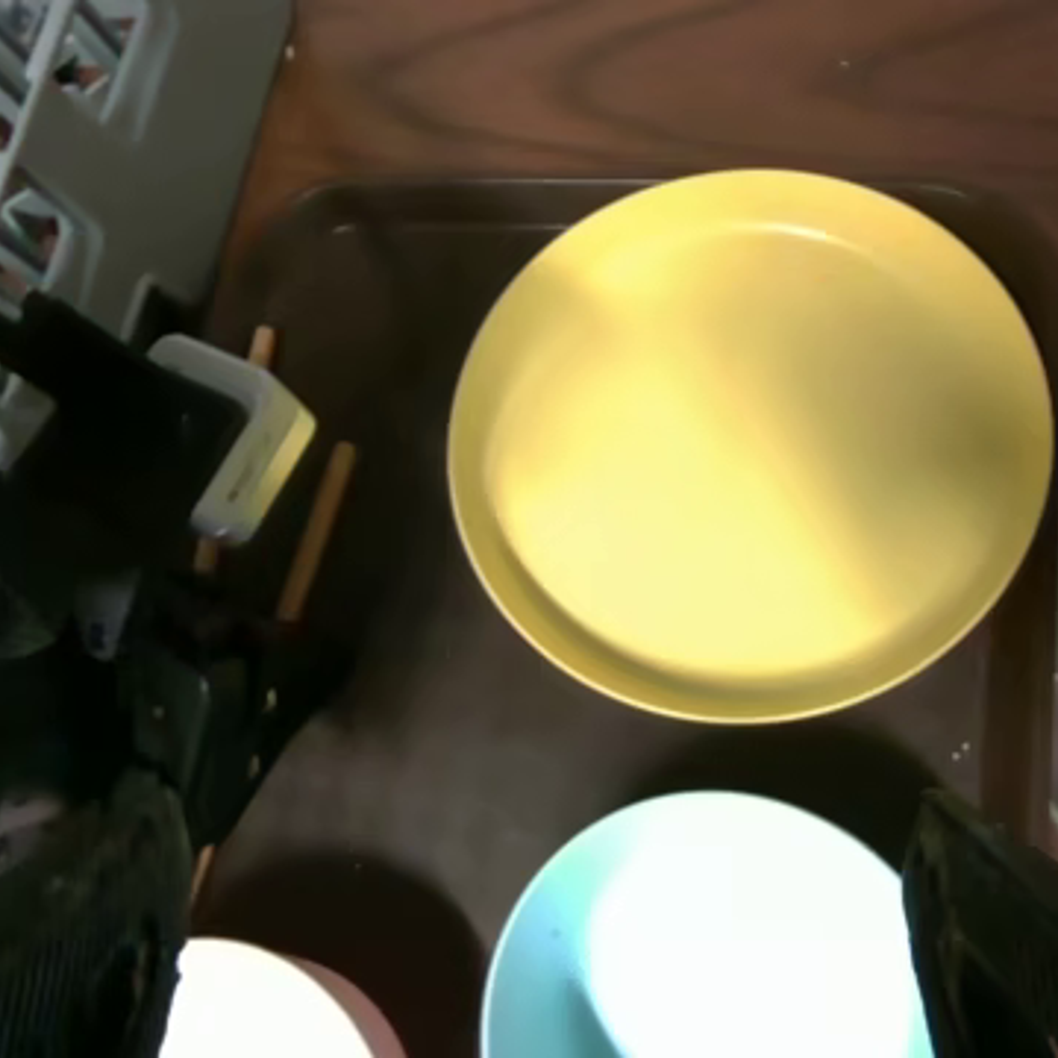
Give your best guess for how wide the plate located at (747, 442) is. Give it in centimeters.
18.6 cm wide.

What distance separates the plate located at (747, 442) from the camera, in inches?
Estimated at 12.4 in.

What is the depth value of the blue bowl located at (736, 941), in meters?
Maybe 0.272 m.

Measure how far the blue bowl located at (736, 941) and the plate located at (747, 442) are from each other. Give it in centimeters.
They're about 15.3 cm apart.

